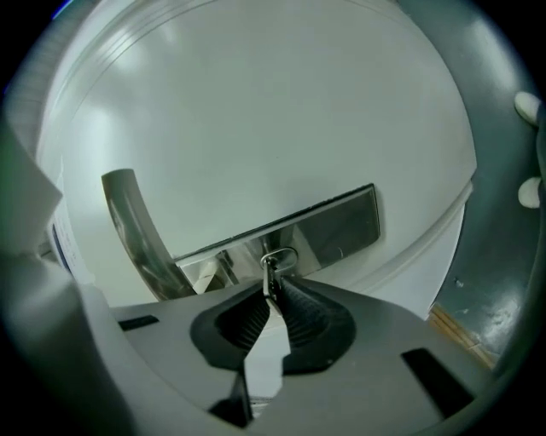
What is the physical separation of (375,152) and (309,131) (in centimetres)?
10.7

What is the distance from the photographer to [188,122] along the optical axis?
0.418 ft

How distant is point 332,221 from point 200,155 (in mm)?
189

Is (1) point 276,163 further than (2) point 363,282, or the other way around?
(2) point 363,282

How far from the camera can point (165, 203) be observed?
5.78 inches

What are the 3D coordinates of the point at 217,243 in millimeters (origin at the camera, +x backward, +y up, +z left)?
(-162, -38, 76)

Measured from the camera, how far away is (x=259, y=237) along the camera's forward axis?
158 mm

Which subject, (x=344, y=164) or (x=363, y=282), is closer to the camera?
(x=344, y=164)

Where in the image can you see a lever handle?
(137, 235)

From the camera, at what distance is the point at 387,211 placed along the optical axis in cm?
17.2

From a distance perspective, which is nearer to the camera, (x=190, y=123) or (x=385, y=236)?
(x=190, y=123)

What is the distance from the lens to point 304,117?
13.7cm

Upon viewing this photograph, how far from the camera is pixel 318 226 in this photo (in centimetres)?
16.1

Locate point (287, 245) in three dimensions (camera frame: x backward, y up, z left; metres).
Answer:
(-0.162, -0.038, -0.018)

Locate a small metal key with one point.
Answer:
(271, 267)

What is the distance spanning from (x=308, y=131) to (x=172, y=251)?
0.25 metres

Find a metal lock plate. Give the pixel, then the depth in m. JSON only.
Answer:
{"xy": [321, 227], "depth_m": 0.162}

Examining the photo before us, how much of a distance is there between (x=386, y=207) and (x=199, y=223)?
0.921ft

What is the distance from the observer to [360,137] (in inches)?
5.71

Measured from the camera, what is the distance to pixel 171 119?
0.404 ft
